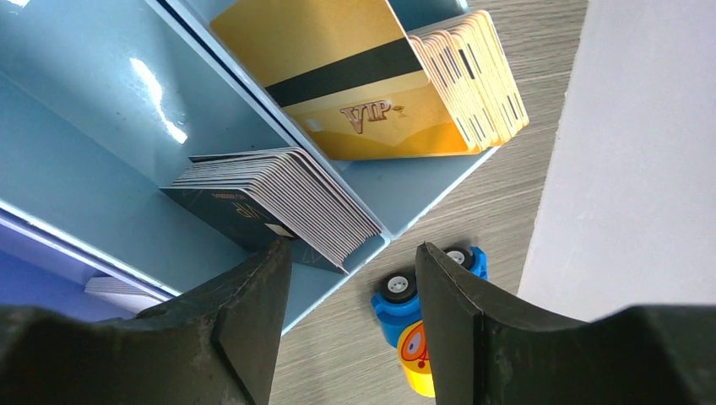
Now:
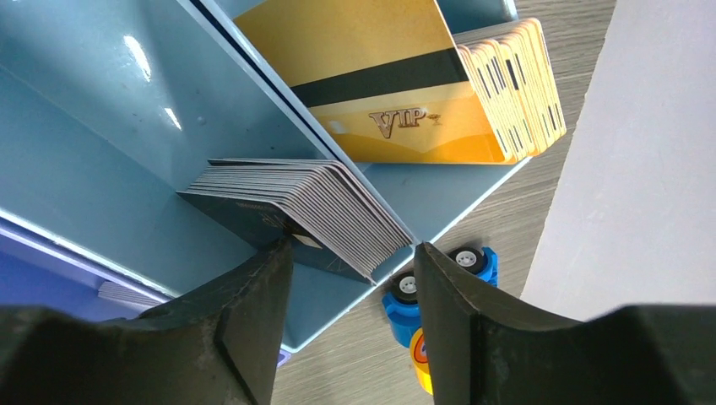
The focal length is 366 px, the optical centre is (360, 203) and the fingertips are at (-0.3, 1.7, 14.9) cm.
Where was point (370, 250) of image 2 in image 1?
[340, 239]
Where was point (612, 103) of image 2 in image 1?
[593, 101]
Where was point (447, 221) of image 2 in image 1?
[417, 212]
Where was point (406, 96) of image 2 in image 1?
[370, 89]
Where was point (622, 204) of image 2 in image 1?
[611, 203]
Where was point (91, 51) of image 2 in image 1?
[77, 53]
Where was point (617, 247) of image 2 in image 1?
[610, 246]
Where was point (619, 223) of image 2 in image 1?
[609, 221]
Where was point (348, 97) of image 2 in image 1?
[319, 93]
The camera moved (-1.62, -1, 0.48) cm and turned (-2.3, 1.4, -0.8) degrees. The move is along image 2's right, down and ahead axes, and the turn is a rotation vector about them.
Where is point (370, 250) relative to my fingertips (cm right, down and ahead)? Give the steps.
Same point in image 1: (340, 239)
Lens distortion: small
Corrected for the turn = (340, 239) rotated by (2.3, -1.4, 0.8) degrees = (331, 224)
Shift in x = 331 - 370 = -39 px
Pixels from centre = 331 - 360 = -29 px
Depth = (focal length · move right - pixels from centre · move ahead) / shift = (366 · (-1.62) - (-29) · 0.48) / (-39) = (-592.92 - (-13.92)) / (-39) = -579 / (-39) = 14.8 cm
Right of the camera = (x - centre x) · depth / focal length = (370 - 360) · 14.8 / 366 = 0.4 cm
Down from the camera = (y - centre y) · depth / focal length = (250 - 203) · 14.8 / 366 = 1.9 cm
From the fingertips = (right, down, depth) - fingertips = (0.4, 1.9, 14.8) - (-0.3, 1.7, 14.9) = (0.7, 0.2, -0.1) cm
Is that point where the fingertips would close? yes
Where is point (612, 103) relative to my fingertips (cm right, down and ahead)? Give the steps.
Same point in image 1: (593, 101)
Lens distortion: small
Corrected for the turn = (593, 101) rotated by (2.3, -1.4, 0.8) degrees = (585, 90)
Shift in x = 585 - 612 = -27 px
Pixels from centre = 585 - 360 = 225 px
Depth = (focal length · move right - pixels from centre · move ahead) / shift = (366 · (-1.62) - 225 · 0.48) / (-27) = (-592.92 - 108) / (-27) = -700.92 / (-27) = 26.0 cm
Right of the camera ≈ 18.2 cm
Down from the camera ≈ -7.2 cm
From the fingertips = (right, down, depth) - fingertips = (18.2, -7.2, 26.0) - (-0.3, 1.7, 14.9) = (18.5, -8.9, 11.1) cm
Is that point where the fingertips would close? no
